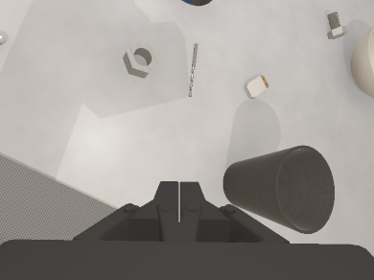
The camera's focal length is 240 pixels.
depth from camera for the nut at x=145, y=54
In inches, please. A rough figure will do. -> approximately 11 in
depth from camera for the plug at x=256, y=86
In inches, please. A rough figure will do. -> approximately 14 in
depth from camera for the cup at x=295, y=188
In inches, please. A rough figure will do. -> approximately 11 in
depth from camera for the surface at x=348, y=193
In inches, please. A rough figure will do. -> approximately 17 in
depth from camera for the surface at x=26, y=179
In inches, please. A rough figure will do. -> approximately 35 in
